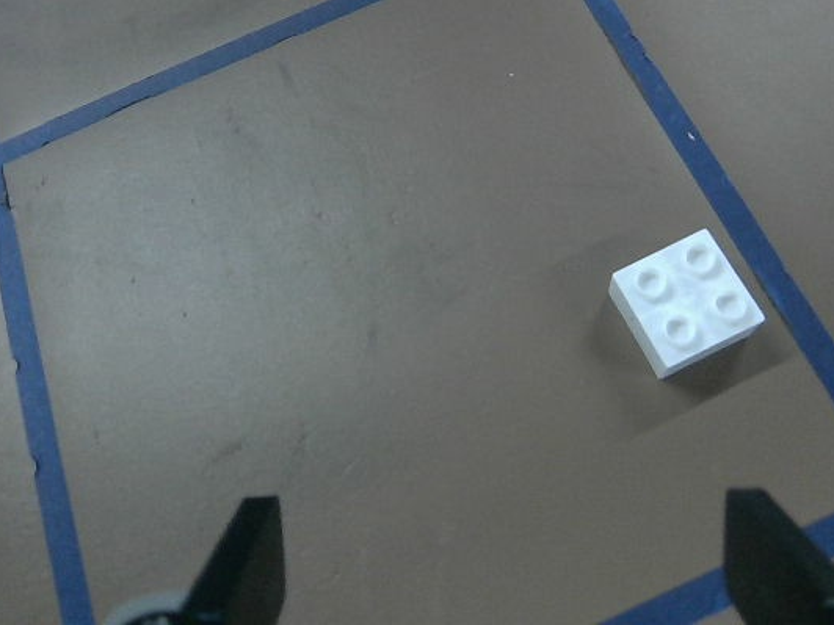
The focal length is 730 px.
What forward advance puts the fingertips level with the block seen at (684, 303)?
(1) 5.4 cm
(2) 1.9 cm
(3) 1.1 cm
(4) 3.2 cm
1

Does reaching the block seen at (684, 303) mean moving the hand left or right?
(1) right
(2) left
1

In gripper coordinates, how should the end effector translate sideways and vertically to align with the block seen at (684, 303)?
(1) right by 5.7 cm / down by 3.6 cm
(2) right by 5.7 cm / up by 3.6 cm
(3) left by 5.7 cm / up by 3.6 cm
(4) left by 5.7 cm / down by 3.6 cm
2

